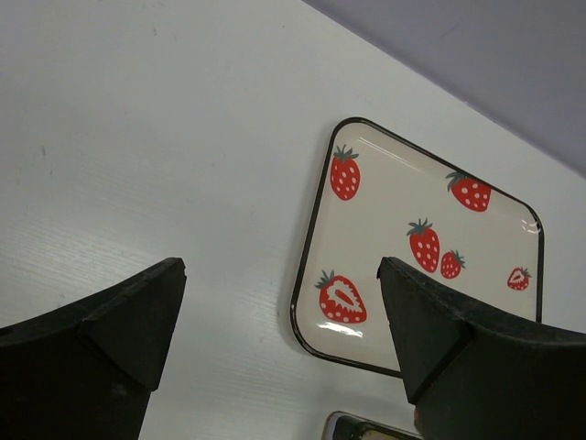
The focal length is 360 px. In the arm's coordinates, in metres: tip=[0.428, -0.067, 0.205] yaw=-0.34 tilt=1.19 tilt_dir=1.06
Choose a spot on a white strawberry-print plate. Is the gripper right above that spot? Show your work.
White strawberry-print plate: at (391, 201)
Going straight down, the gripper lands at: (202, 295)
Offset right in the picture ≈ 0.207 m
Offset up in the picture ≈ 0.114 m
Picture right, in the arm's axes = (cos(yaw), sin(yaw)) = (cos(-0.34), sin(-0.34)) = (0.943, -0.333)
Picture up, in the arm's axes = (-sin(yaw), cos(yaw)) = (0.333, 0.943)
Move = offset right * picture right + offset up * picture up = 0.207 * (0.943, -0.333) + 0.114 * (0.333, 0.943) = (0.233, 0.039) m
Target = tip + move = (0.428, -0.067) + (0.233, 0.039) = (0.661, -0.028) m
Length of the move = sqrt(0.233^2 + 0.039^2) = 0.236 m
Lined up (within 0.02 m)? 0.236 >= 0.02, so no
